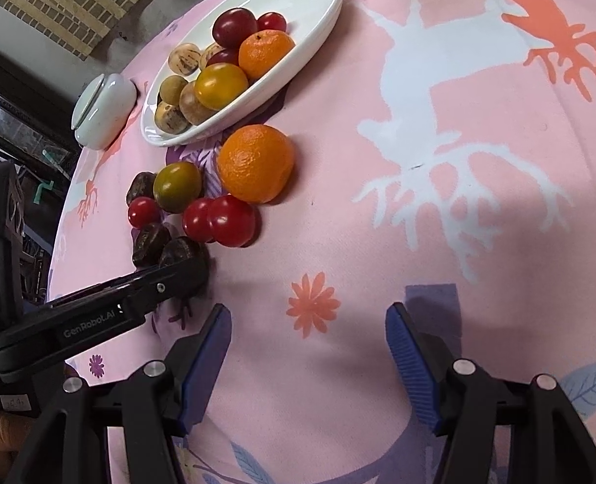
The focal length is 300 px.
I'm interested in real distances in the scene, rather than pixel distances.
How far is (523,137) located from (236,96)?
17.8 centimetres

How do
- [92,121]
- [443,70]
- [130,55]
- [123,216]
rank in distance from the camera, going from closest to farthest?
[443,70]
[123,216]
[92,121]
[130,55]

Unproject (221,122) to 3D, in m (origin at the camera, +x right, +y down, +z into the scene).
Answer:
(-0.056, -0.086, 0.200)

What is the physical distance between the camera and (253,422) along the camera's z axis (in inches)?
6.05

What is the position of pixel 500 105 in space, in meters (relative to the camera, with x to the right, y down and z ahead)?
(0.104, -0.070, 0.118)

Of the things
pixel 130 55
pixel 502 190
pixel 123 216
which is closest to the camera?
pixel 502 190

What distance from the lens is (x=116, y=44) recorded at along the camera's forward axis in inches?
33.71

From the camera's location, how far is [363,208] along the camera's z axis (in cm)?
15.3

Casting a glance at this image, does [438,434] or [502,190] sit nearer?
[438,434]

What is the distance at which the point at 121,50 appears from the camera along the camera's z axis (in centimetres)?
89.3

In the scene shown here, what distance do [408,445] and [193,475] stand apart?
0.543 ft

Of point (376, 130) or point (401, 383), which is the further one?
point (376, 130)

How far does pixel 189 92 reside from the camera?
0.21m

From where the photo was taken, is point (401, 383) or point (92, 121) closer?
point (401, 383)

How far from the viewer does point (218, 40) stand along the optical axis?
8.24 inches

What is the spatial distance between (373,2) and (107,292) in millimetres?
279

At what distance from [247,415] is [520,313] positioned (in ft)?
0.51

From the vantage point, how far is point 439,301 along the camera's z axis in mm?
120

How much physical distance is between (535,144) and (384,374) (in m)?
0.13

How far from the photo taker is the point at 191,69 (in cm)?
30.3

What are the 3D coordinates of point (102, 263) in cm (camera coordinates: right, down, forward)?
(-23.7, 2.8, 31.0)

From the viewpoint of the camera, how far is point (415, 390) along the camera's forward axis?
81 millimetres

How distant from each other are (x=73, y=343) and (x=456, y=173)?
19.2 centimetres
